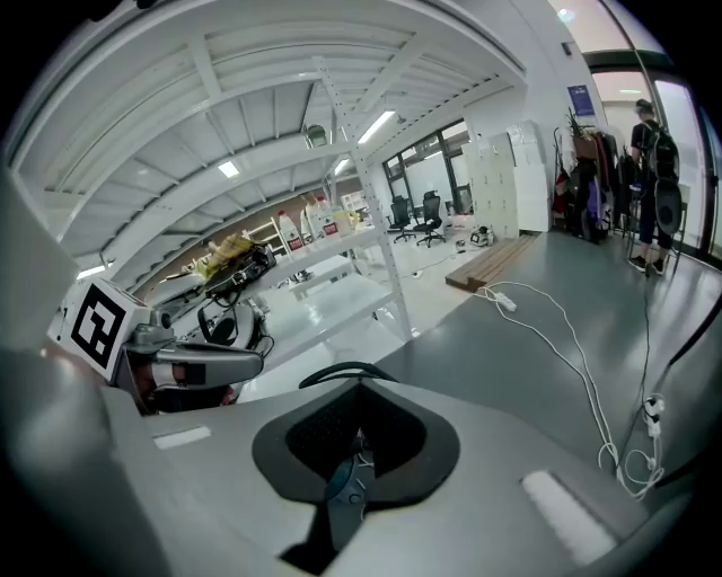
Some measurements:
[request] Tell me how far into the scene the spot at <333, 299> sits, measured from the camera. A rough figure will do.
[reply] The camera is 113 cm from the spot at <333, 299>.
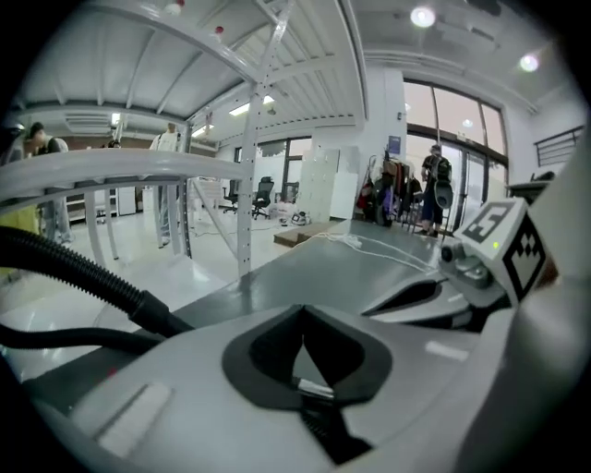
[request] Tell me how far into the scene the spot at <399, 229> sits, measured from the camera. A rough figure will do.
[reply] The camera is 234 cm from the spot at <399, 229>.
